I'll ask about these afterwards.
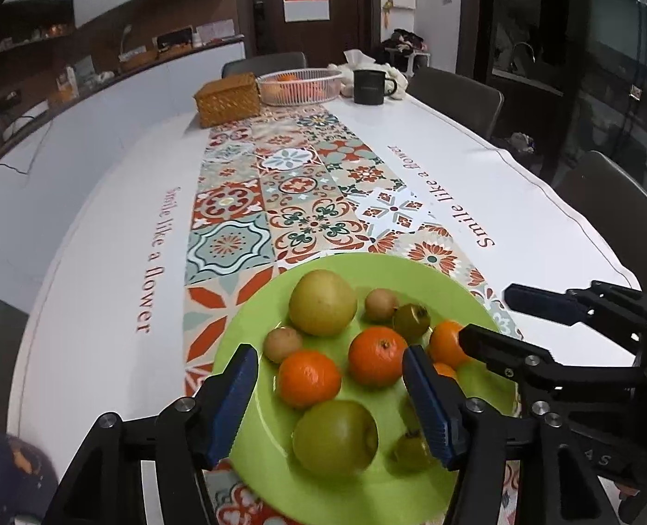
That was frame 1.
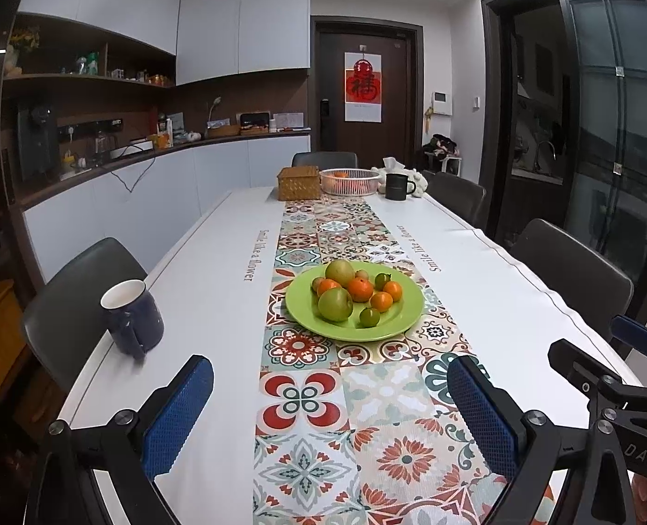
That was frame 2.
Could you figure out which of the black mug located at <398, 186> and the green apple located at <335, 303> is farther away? the black mug
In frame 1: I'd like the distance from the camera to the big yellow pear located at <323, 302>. about 191 millimeters
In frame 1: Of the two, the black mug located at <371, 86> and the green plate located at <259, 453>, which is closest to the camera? the green plate
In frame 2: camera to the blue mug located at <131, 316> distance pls about 316 millimeters
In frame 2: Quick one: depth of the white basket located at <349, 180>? about 1048 millimeters
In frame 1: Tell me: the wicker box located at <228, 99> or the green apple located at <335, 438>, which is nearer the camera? the green apple
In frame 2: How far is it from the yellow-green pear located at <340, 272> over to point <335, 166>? about 1143 millimeters
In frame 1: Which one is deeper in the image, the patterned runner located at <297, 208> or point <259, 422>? the patterned runner located at <297, 208>
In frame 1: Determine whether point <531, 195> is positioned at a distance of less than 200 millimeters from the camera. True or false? false
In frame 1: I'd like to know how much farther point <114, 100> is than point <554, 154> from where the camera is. about 180 millimeters
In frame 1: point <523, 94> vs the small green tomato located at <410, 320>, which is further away point <523, 94>
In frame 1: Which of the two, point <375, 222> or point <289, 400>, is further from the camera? point <375, 222>
